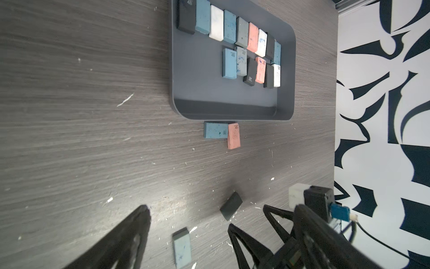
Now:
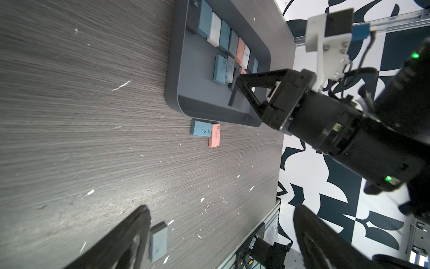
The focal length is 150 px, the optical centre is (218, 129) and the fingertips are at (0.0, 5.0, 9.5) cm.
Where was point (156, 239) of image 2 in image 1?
[178, 245]
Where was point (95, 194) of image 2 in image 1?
[114, 201]
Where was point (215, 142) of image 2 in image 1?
[234, 143]
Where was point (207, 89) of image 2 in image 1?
[218, 88]
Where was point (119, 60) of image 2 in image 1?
[119, 77]
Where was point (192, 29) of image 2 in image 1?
[188, 29]
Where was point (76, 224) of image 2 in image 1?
[101, 228]
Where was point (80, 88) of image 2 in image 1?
[89, 108]
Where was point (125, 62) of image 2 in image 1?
[126, 78]
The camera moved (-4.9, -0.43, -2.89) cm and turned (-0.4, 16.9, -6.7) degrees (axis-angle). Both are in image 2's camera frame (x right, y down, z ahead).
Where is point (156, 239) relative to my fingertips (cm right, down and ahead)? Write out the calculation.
In image 1: (178, 245)
Lens distortion: small
With the camera's turn undone = (178, 245) rotated by (0.4, -16.9, 6.7) degrees = (109, 252)
Parallax in x = 109 - 156 = -47 px
Pixels from centre = 109 - 218 = -109 px
Depth = (focal length * move right - pixels from centre * move ahead) / parallax = (150 * (-4.9) - (-109) * (-2.89)) / (-47) = (-735 - 315.01) / (-47) = -1050.01 / (-47) = 22.3 cm
Right of the camera ~ -9.3 cm
Down from the camera ~ 15.3 cm
Offset = (right, down, depth) - fingertips = (-9.3, 15.3, 22.3) - (0.0, 5.0, 9.5) = (-9.3, 10.3, 12.8) cm
Would the fingertips close on that exact spot? no
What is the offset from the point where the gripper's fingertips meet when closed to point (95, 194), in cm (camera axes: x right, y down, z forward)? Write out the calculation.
In image 1: (114, 201)
Lens distortion: small
With the camera's turn undone = (114, 201) rotated by (0.4, -16.9, 6.7) degrees = (17, 204)
Parallax in x = 17 - 95 = -78 px
Pixels from centre = 17 - 218 = -201 px
Depth = (focal length * move right - pixels from centre * move ahead) / parallax = (150 * (-4.9) - (-201) * (-2.89)) / (-78) = (-735 - 580.89) / (-78) = -1315.89 / (-78) = 16.9 cm
Right of the camera ~ -13.9 cm
Down from the camera ~ 6.9 cm
Offset = (right, down, depth) - fingertips = (-13.9, 6.9, 16.9) - (0.0, 5.0, 9.5) = (-13.9, 1.9, 7.4) cm
Would the fingertips close on that exact spot? no
